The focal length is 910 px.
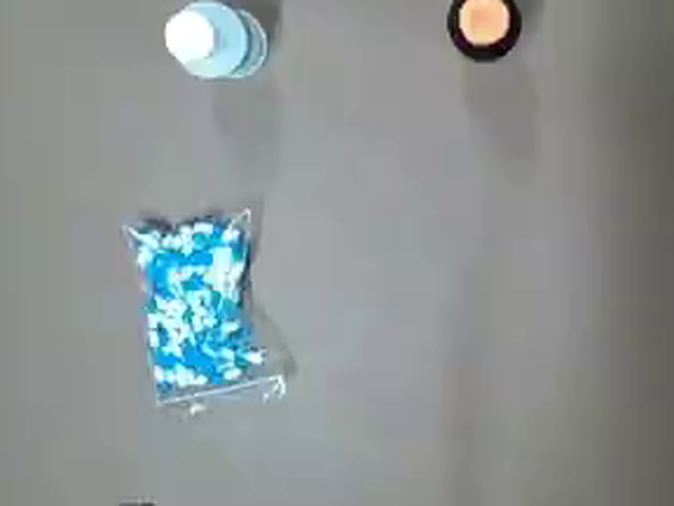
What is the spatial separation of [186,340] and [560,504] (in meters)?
0.293

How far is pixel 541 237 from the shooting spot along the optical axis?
24.36 inches

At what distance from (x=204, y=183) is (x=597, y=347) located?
0.298 metres

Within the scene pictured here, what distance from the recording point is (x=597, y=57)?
592 mm

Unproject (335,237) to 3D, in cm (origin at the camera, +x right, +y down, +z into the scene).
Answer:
(0.1, -1.1, 64.2)

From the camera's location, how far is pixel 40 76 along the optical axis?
65.6cm

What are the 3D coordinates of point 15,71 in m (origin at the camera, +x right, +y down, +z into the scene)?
(-0.217, -0.125, 0.658)

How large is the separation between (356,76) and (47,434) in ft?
1.130

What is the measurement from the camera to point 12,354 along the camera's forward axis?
27.35 inches

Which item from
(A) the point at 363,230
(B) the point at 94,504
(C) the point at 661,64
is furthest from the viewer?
(B) the point at 94,504

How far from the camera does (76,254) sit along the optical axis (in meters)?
0.674

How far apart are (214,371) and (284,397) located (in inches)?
2.07

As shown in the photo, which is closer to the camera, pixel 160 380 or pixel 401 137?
pixel 401 137

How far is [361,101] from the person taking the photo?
0.623 metres

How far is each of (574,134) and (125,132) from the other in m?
0.309

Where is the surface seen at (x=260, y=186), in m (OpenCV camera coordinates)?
(-0.050, -0.047, 0.644)

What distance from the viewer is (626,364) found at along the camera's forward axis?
624 millimetres

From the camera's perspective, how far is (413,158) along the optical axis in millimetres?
624

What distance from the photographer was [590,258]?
61.6cm

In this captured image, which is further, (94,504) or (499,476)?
(94,504)

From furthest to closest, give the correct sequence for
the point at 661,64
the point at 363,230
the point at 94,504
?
the point at 94,504
the point at 363,230
the point at 661,64

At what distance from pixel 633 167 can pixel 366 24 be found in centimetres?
20.6
